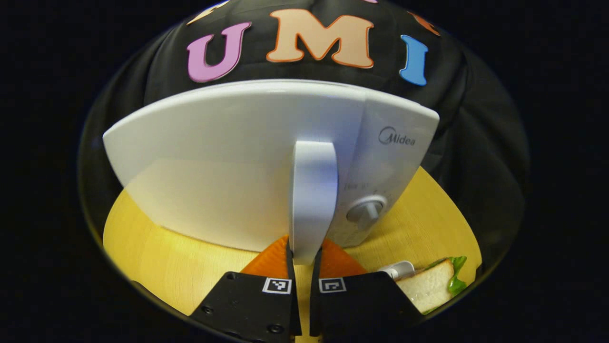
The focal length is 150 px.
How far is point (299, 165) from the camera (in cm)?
6.8
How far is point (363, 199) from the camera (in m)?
0.116
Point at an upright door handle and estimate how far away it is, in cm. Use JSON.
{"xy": [311, 190], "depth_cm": 6.6}
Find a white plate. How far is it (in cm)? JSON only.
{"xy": [399, 268], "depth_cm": 16.4}
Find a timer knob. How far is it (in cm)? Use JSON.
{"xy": [365, 212], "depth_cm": 12.0}
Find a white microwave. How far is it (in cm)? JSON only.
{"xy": [238, 161], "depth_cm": 8.5}
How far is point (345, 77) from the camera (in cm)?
38.9
